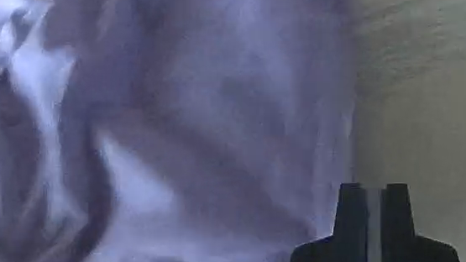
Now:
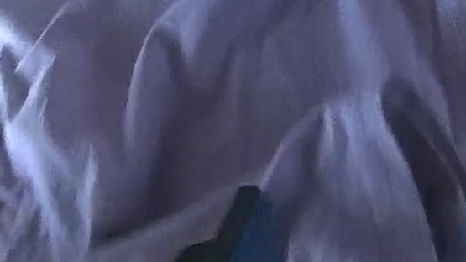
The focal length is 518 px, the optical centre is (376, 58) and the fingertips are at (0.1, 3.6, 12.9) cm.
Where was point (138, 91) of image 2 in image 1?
[111, 13]
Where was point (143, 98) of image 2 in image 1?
[114, 17]
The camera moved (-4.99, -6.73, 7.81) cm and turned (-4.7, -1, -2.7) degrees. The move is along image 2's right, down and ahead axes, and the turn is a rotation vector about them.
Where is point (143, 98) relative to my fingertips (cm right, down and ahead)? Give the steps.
In image 1: (114, 17)
Lens distortion: too large to triangulate
Depth ≈ 18.6 cm
Right of the camera ≈ -9.0 cm
Down from the camera ≈ 1.5 cm
From the fingertips = (right, down, depth) - fingertips = (-9.0, 1.5, 18.6) - (0.1, 3.6, 12.9) = (-9.1, -2.1, 5.7) cm
Between the fingers? no
